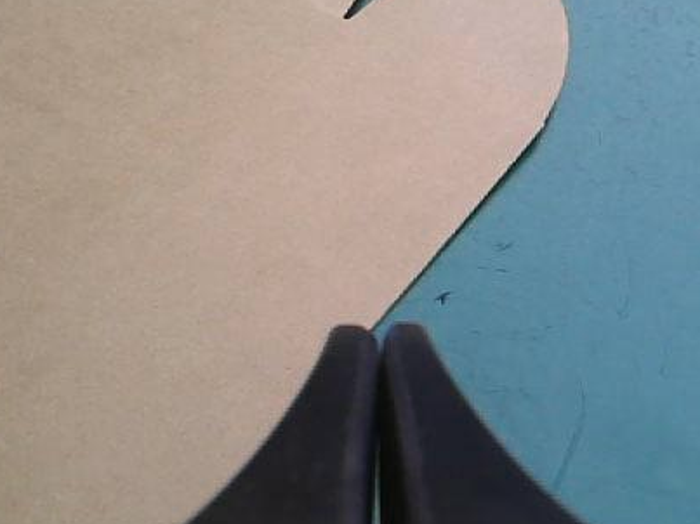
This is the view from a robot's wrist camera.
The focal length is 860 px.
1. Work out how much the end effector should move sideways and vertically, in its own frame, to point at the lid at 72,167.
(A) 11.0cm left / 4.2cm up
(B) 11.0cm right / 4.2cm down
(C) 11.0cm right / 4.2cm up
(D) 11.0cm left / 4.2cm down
D
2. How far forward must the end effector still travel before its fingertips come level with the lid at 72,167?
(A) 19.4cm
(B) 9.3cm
A
